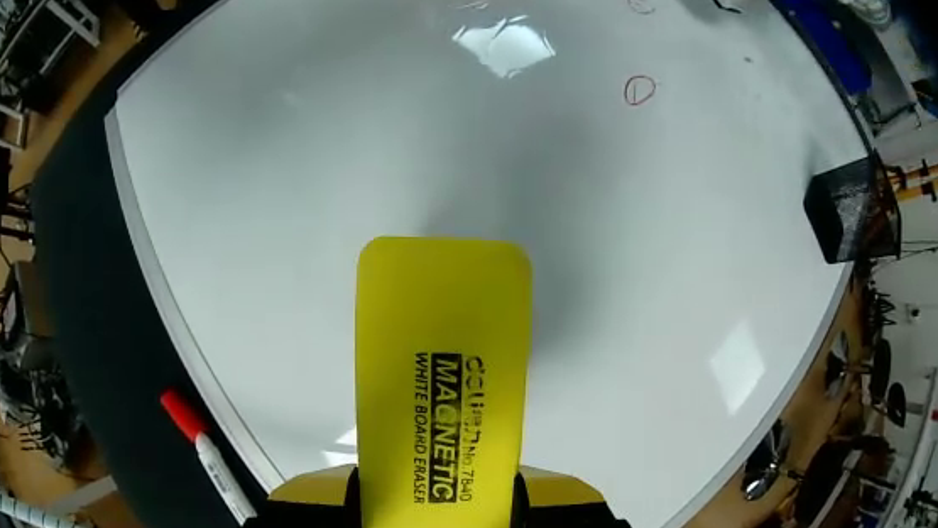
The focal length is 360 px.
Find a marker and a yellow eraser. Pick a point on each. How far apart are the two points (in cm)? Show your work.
Marker: pixel (181, 413), depth ≈ 18.2 cm
Yellow eraser: pixel (445, 303), depth ≈ 9.3 cm
Gap across the image ≈ 18.0 cm
Depth gap = 18.2 - 9.3 = 8.9 cm
Total distance = √(gap across the image² + depth gap²) = √(18.0² + 8.9²) = 20.1 cm
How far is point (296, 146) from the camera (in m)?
0.186
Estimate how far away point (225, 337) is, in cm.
18.4
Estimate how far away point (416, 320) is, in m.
0.092
